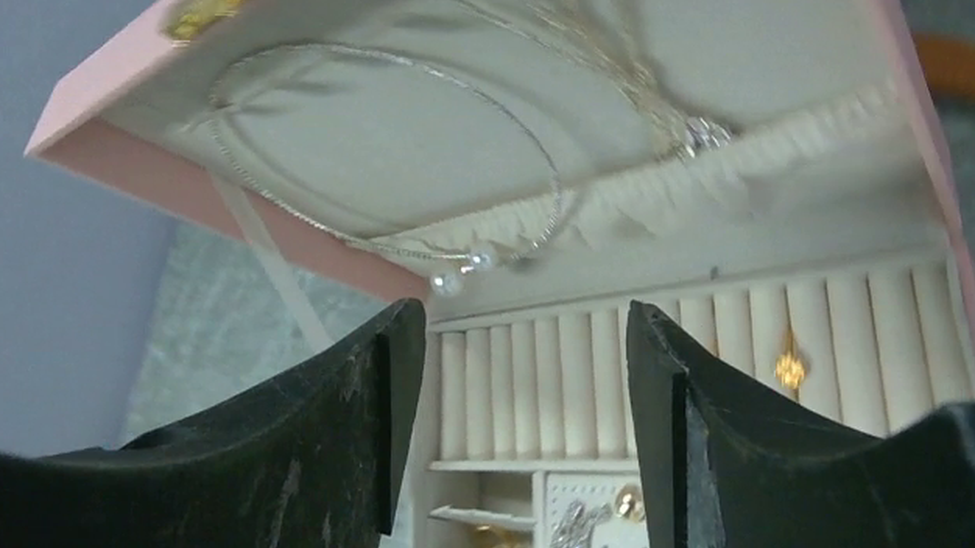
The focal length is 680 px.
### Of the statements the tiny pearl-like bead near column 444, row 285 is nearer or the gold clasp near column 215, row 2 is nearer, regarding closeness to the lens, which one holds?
the gold clasp is nearer

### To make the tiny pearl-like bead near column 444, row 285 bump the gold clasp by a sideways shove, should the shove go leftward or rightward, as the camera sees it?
leftward

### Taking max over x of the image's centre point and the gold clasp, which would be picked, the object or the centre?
the centre

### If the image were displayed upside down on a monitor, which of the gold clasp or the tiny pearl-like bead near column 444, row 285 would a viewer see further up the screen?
the tiny pearl-like bead

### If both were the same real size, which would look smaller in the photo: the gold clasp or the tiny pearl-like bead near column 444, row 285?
the tiny pearl-like bead

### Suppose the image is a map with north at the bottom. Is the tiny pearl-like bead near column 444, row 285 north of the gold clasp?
yes

